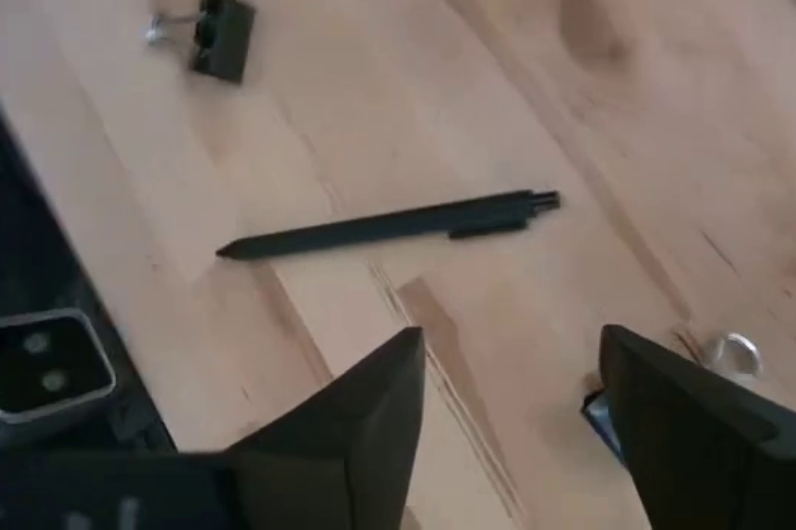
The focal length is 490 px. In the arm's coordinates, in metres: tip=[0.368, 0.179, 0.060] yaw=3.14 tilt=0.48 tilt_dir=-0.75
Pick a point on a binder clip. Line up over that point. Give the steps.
Binder clip: at (221, 21)
Spot straight below the gripper: (568, 305)
Gap right in the image ≈ -0.135 m
Gap up in the image ≈ 0.110 m
Image right, in the arm's axes = (cos(yaw), sin(yaw)) = (cos(3.14), sin(3.14)) = (-1.000, 0.002)
Image up, in the arm's axes = (-sin(yaw), cos(yaw)) = (-0.002, -1.000)
Move = gap right × image right + gap up × image up = -0.135 × (-1.000, 0.002) + 0.110 × (-0.002, -1.000) = (0.135, -0.110) m
New position = tip + move = (0.368, 0.179) + (0.135, -0.110) = (0.503, 0.069) m
Length of the move = √(0.135² + (-0.110)²) = 0.174 m
Lined up already (within 0.02 m)? 0.174 ≥ 0.02, so no
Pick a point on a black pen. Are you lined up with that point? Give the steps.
Black pen: at (496, 213)
Spot straight below the gripper: (568, 305)
Gap right in the image ≈ -0.024 m
Gap up in the image ≈ 0.032 m
Image right, in the arm's axes = (cos(yaw), sin(yaw)) = (cos(3.14), sin(3.14)) = (-1.000, 0.002)
Image up, in the arm's axes = (-sin(yaw), cos(yaw)) = (-0.002, -1.000)
Move = gap right × image right + gap up × image up = -0.024 × (-1.000, 0.002) + 0.032 × (-0.002, -1.000) = (0.024, -0.032) m
New position = tip + move = (0.368, 0.179) + (0.024, -0.032) = (0.392, 0.147) m
Length of the move = √(0.024² + (-0.032)²) = 0.040 m
Lined up (within 0.02 m)? 0.040 ≥ 0.02, so no
